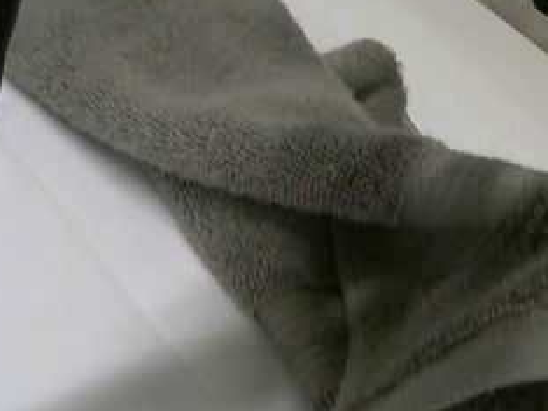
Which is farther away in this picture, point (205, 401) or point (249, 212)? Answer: point (249, 212)
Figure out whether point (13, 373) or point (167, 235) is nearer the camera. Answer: point (13, 373)
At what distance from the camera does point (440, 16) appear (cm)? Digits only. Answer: 59.5
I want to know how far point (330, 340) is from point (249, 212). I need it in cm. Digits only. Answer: 5.4
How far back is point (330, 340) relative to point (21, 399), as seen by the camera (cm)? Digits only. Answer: 3.1
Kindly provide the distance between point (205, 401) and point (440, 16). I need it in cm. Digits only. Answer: 47.5
